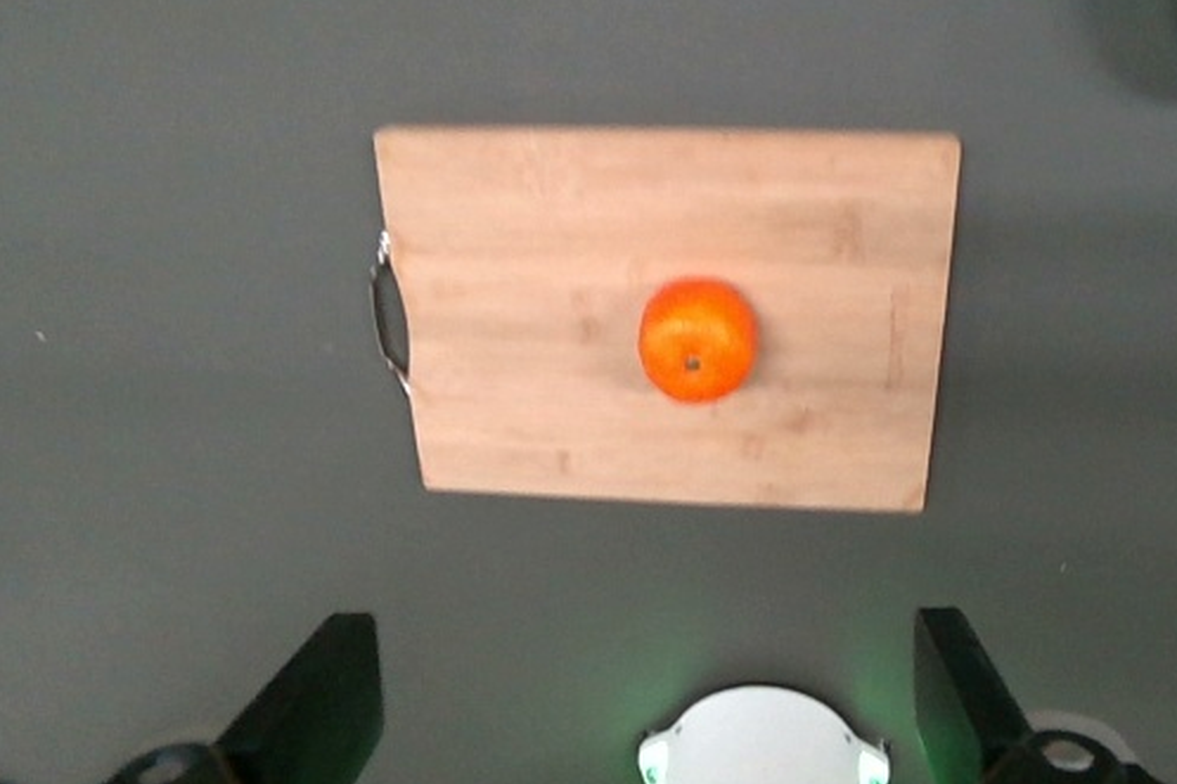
the wooden board physical width - 32.6 cm
the orange width, estimated - 6.5 cm
